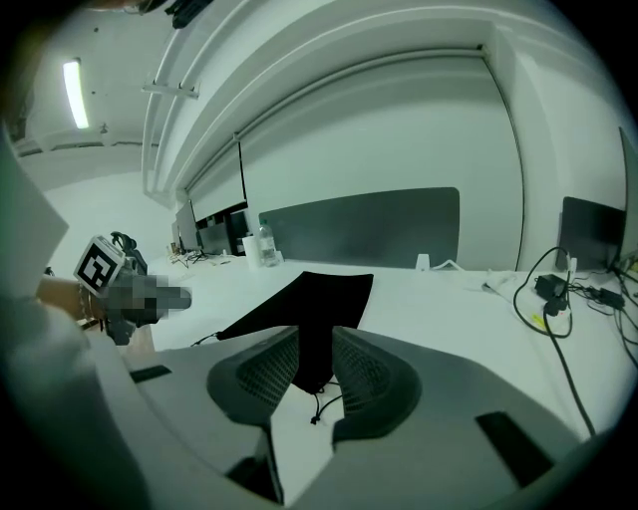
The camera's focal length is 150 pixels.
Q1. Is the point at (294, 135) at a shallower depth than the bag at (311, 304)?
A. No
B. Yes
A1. A

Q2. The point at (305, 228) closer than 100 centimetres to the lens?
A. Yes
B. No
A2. A

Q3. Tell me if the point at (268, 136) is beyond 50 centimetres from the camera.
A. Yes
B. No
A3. A

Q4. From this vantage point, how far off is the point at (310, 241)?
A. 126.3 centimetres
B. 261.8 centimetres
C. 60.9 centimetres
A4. C

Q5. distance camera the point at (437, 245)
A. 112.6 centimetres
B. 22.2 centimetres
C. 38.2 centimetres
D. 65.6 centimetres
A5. C

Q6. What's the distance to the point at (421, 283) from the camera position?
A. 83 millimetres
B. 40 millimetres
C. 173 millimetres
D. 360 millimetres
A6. D

